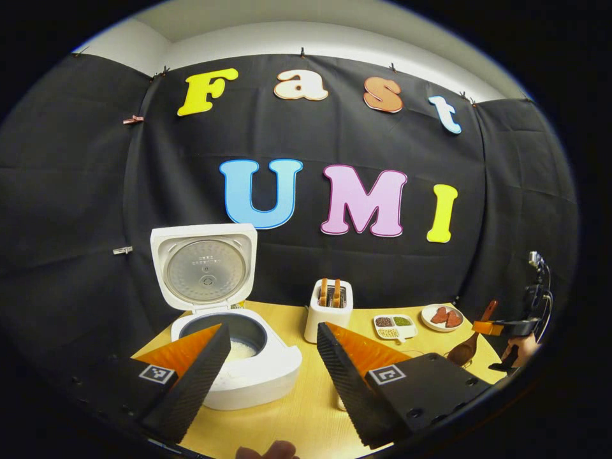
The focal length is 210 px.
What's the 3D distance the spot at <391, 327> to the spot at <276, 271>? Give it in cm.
Straight-line distance, the spot at <391, 327> to the spot at <276, 271>: 53.9 cm.
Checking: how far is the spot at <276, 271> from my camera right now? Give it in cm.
From where the picture was taken, the spot at <276, 271> is about 84.2 cm away.
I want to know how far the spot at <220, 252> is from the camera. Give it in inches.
In camera coordinates, the spot at <220, 252> has a depth of 17.3 in.
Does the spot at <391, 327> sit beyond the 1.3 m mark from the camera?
no
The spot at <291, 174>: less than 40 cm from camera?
no
